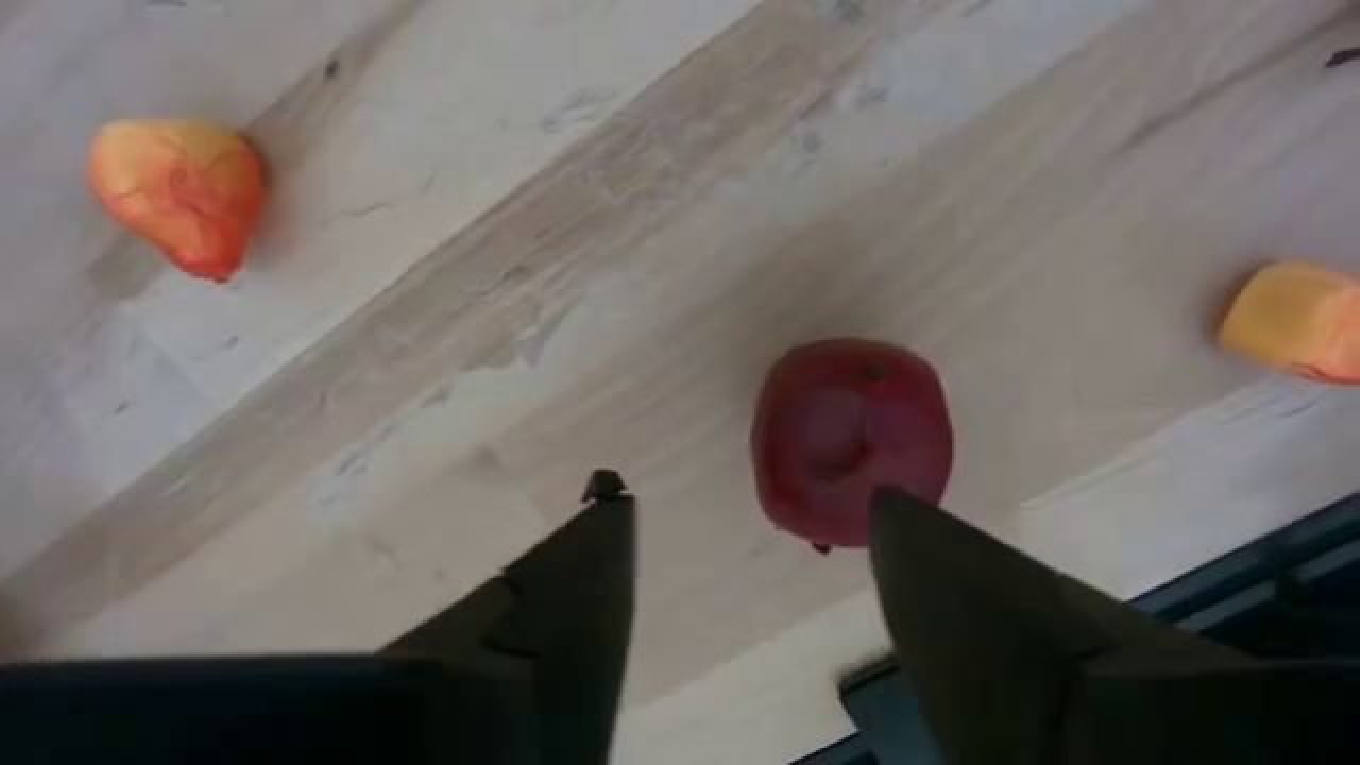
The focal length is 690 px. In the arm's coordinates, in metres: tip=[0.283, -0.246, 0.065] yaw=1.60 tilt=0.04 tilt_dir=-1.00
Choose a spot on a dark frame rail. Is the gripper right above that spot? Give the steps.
Dark frame rail: at (1191, 606)
Spot straight below the gripper: (735, 363)
Gap right in the picture ~ 0.129 m
Gap up in the picture ~ -0.069 m
Picture right, in the arm's axes = (cos(yaw), sin(yaw)) = (cos(1.60), sin(1.60)) = (-0.029, 1.000)
Picture up, in the arm's axes = (-sin(yaw), cos(yaw)) = (-1.000, -0.029)
Move = gap right * picture right + gap up * picture up = 0.129 * (-0.029, 1.000) + (-0.069) * (-1.000, -0.029) = (0.065, 0.131) m
New position = tip + move = (0.283, -0.246) + (0.065, 0.131) = (0.348, -0.115) m
Length of the move = sqrt(0.065**2 + 0.131**2) = 0.146 m
Lined up (within 0.02 m)? 0.146 >= 0.02, so no
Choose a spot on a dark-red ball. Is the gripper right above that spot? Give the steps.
Dark-red ball: at (851, 434)
Spot straight below the gripper: (735, 363)
Gap right in the picture ~ 0.021 m
Gap up in the picture ~ 0.001 m
Picture right, in the arm's axes = (cos(yaw), sin(yaw)) = (cos(1.60), sin(1.60)) = (-0.029, 1.000)
Picture up, in the arm's axes = (-sin(yaw), cos(yaw)) = (-1.000, -0.029)
Move = gap right * picture right + gap up * picture up = 0.021 * (-0.029, 1.000) + 0.001 * (-1.000, -0.029) = (-0.002, 0.021) m
New position = tip + move = (0.283, -0.246) + (-0.002, 0.021) = (0.281, -0.225) m
Length of the move = sqrt((-0.002)**2 + 0.021**2) = 0.021 m
Lined up (within 0.02 m)? 0.021 >= 0.02, so no
